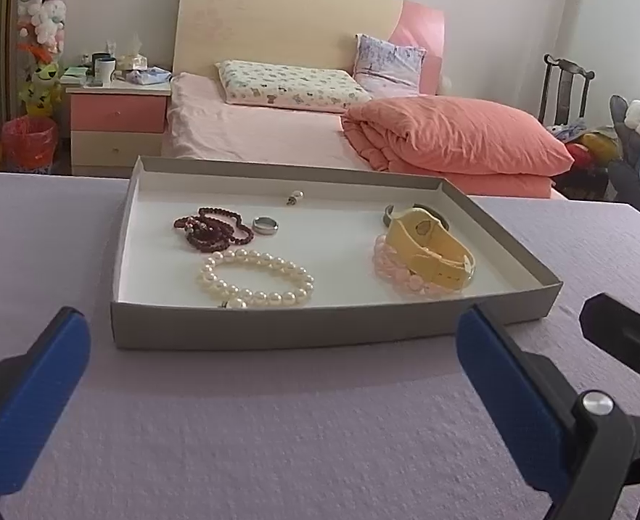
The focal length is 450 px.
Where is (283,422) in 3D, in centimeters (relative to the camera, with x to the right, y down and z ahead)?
(-1.7, 8.4, 21.9)

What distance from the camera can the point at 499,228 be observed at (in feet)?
1.308

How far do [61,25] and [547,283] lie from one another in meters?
2.096

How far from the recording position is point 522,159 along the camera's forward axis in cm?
131.5

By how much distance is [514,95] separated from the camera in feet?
9.093

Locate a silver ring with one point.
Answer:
(266, 225)

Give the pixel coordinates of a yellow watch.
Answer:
[426,251]

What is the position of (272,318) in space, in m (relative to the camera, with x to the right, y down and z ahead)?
(-0.026, 0.033, 0.244)

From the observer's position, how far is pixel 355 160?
4.758 feet

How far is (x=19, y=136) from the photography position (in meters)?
1.477

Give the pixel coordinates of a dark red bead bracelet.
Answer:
(210,223)

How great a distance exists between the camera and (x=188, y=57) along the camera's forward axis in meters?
1.896

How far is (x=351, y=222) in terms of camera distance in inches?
16.43

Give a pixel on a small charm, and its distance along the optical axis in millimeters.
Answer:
(293,196), 421 millimeters

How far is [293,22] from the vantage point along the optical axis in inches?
77.78

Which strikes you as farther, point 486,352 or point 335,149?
point 335,149

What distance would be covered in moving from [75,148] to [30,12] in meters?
0.669

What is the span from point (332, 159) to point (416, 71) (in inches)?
45.48

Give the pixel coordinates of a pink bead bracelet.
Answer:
(404, 285)

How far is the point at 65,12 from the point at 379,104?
147.9cm

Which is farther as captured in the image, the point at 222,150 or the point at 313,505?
the point at 222,150

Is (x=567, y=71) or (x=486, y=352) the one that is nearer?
(x=486, y=352)

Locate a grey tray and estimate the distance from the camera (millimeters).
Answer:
(335, 332), 265 millimeters
